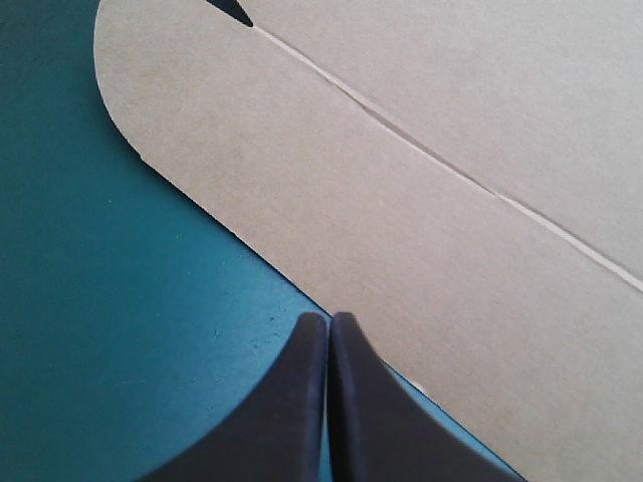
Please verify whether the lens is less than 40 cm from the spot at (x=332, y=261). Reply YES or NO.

YES

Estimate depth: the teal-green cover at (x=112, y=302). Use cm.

25.0 cm

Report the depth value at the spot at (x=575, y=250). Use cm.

26.4 cm

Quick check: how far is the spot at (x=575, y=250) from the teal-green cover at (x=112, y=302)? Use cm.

24.1 cm

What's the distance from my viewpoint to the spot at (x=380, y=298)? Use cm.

25.1 cm

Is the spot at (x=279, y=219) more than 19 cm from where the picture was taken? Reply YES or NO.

YES

